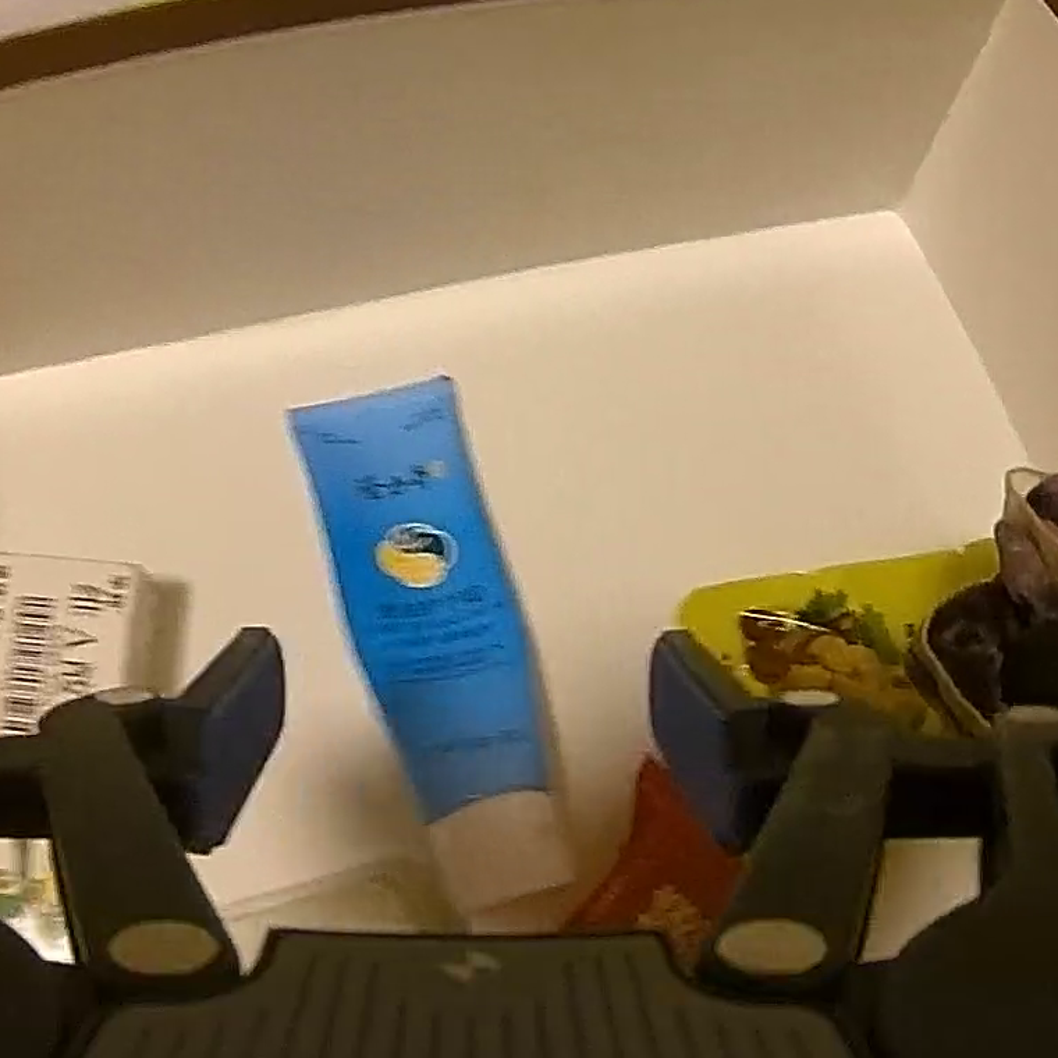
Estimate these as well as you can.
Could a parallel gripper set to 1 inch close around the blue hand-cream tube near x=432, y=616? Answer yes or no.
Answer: No
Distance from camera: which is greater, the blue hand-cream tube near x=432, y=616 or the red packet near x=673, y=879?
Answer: blue hand-cream tube
